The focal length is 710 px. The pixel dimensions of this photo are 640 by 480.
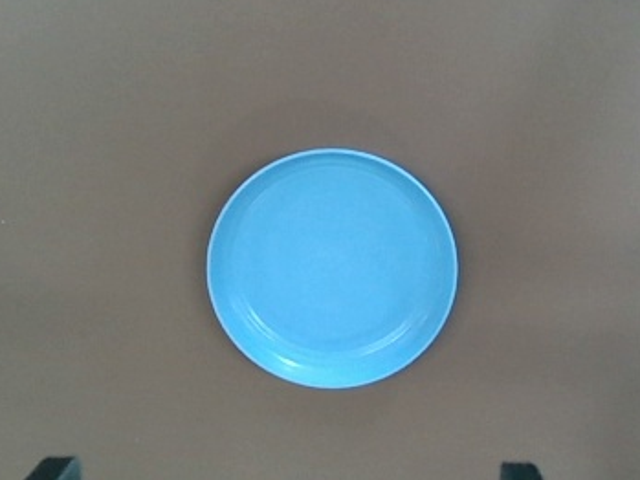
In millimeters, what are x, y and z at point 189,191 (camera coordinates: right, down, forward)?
(-104, -40, 576)

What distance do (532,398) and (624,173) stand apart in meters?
0.21

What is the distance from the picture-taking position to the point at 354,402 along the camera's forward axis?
2.024 feet

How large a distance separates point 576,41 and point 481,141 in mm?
105

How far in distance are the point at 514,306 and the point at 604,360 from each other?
9.2cm

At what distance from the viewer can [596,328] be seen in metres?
0.59

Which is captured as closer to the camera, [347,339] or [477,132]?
[477,132]

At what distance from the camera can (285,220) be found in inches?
22.59

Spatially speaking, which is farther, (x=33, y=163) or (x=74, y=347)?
(x=74, y=347)

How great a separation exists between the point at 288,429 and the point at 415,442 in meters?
0.11

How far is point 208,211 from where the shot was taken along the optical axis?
0.58 m

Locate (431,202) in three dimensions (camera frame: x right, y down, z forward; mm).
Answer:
(87, -30, 551)

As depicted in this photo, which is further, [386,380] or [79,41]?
[386,380]

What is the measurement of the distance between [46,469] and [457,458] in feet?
1.75

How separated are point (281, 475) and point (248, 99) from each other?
33.1 centimetres

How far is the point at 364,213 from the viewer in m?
0.57

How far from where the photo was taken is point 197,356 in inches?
24.10

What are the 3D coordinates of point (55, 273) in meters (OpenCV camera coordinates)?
(-0.220, 0.028, 0.599)

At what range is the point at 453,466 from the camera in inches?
24.74

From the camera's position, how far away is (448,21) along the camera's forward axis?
1.749 feet

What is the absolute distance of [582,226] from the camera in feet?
1.86
